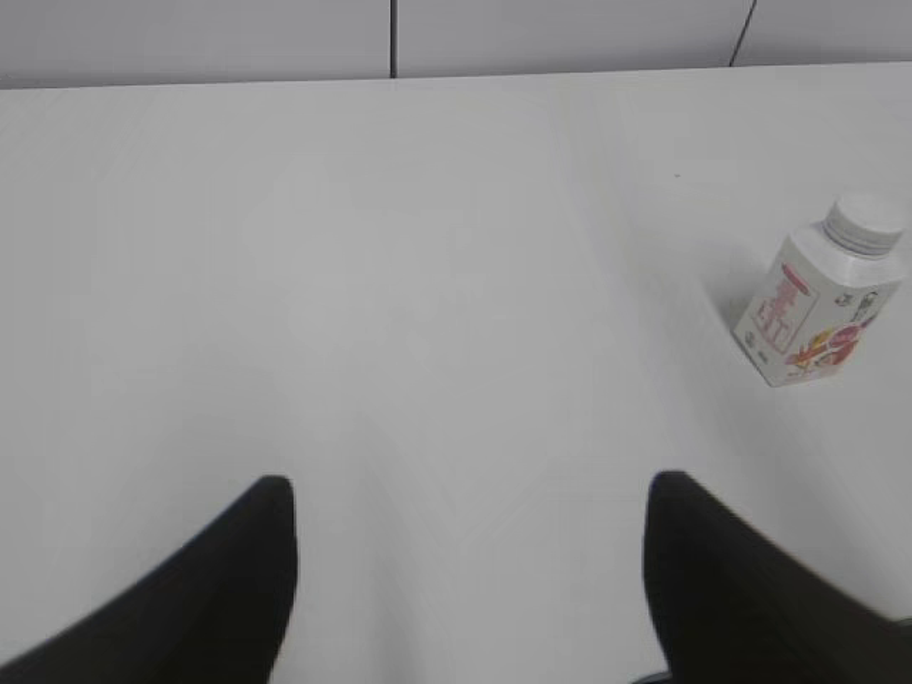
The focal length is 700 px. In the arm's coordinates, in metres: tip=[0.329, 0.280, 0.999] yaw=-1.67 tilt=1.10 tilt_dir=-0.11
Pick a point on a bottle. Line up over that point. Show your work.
Bottle: at (834, 274)
Going straight down, the gripper lands: below the picture
Gap right in the picture ≈ 0.219 m
Gap up in the picture ≈ 0.241 m
Picture right, in the arm's axes = (cos(yaw), sin(yaw)) = (cos(-1.67), sin(-1.67)) = (-0.099, -0.995)
Picture up, in the arm's axes = (-sin(yaw), cos(yaw)) = (0.995, -0.099)
Move = gap right × picture right + gap up × picture up = 0.219 × (-0.099, -0.995) + 0.241 × (0.995, -0.099) = (0.218, -0.242) m
Target = tip + move = (0.329, 0.280) + (0.218, -0.242) = (0.547, 0.038) m
Length of the move = √(0.218² + (-0.242)²) = 0.326 m
Lined up before the move (within 0.02 m)? 0.326 ≥ 0.02, so no
